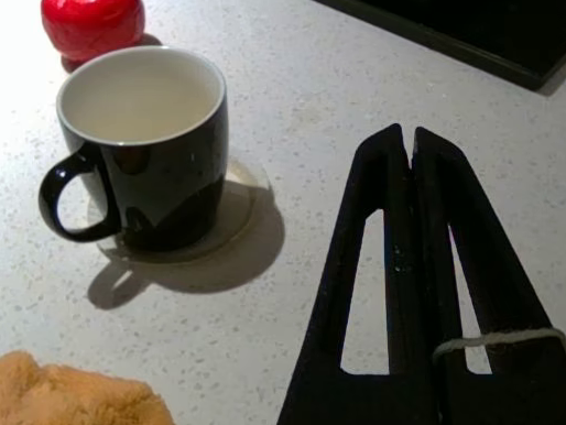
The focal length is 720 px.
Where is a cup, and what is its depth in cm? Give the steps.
Pixel: (142, 100)
Edges: (123, 243), (153, 48)
Span in the image = sqrt((153 - 123)**2 + (243 - 48)**2) = 197 px
True span ~ 11.4 cm
Distance from the camera = focal length * true span / span in the image = 720 * 11.4 / 197 = 41.7 cm
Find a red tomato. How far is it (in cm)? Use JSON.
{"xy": [94, 9], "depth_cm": 52.1}
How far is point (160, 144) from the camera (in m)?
0.361
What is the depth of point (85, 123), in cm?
38.2
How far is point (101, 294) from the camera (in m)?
0.402
